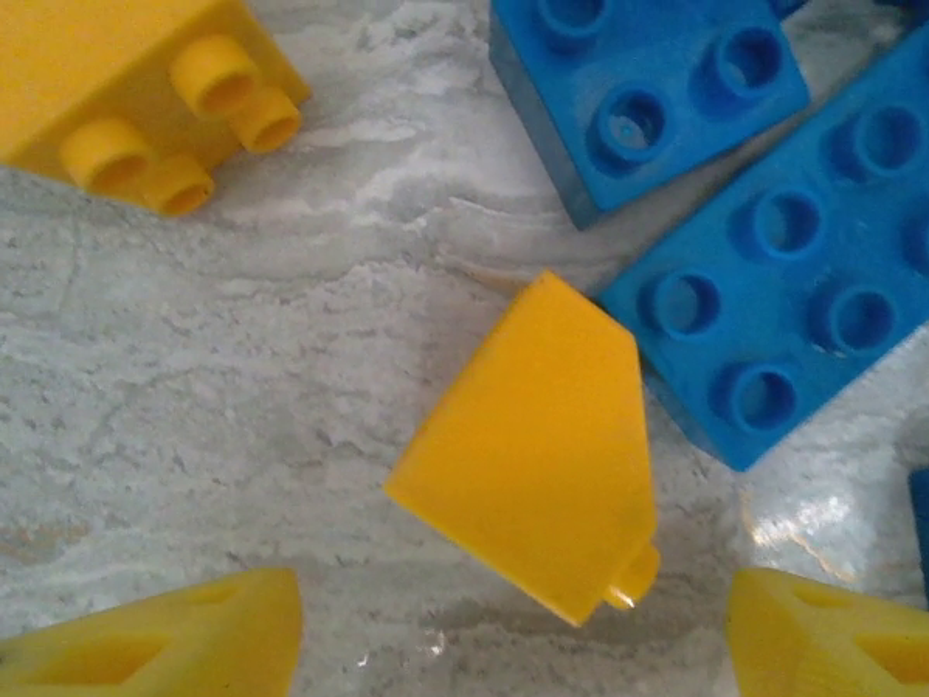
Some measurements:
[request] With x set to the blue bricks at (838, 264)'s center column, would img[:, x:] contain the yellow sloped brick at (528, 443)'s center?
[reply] no
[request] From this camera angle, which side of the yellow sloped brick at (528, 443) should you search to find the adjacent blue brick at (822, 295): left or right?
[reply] right
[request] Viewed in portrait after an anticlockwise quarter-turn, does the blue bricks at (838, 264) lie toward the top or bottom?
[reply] top
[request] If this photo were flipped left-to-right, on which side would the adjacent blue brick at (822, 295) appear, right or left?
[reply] left
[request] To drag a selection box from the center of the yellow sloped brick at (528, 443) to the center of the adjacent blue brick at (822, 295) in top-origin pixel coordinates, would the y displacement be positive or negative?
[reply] negative
